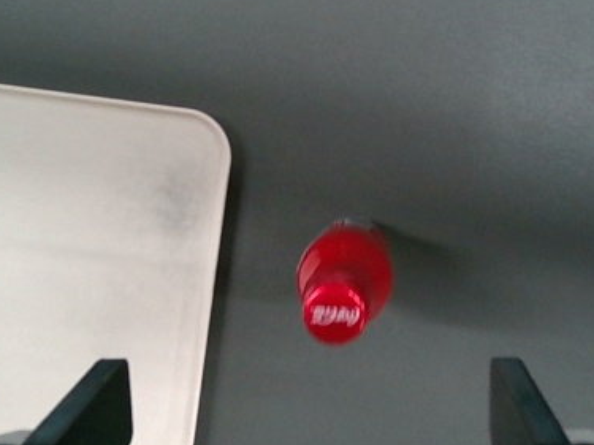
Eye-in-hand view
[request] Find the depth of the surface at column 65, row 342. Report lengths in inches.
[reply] I'd estimate 18.3 inches.
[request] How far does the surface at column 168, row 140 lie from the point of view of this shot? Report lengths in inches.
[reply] Estimated at 17.5 inches.
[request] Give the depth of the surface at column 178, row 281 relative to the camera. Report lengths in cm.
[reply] About 45.2 centimeters from the camera.
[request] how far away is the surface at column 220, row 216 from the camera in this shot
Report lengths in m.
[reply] It's roughly 0.439 meters from the lens.
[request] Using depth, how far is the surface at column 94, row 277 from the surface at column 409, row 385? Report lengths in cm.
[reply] 23.9 centimeters
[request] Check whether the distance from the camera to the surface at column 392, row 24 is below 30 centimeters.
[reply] No
